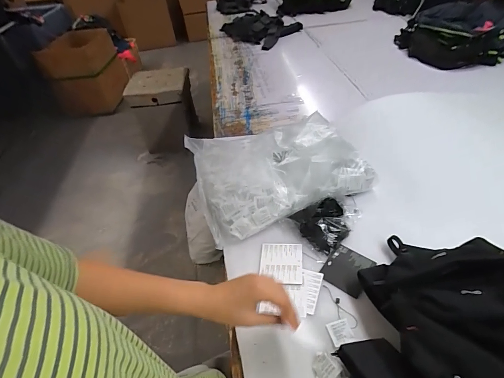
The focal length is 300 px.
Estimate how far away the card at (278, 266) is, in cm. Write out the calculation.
Edge pixels: (259, 264), (302, 264)
Actual span ≈ 9.2 cm
Span in pixels = 302 − 259 = 43 px
Distance from the camera = focal length × actual span / span in pixels = 300 × 9.2 / 43 = 64.2 cm
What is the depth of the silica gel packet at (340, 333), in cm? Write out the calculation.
Edge pixels: (336, 320), (346, 343)
Actual span ≈ 4.5 cm
Span in pixels = √((346 − 336)² + (343 − 320)²) = 25 px
Distance from the camera = focal length × actual span / span in pixels = 300 × 4.5 / 25 = 54.0 cm
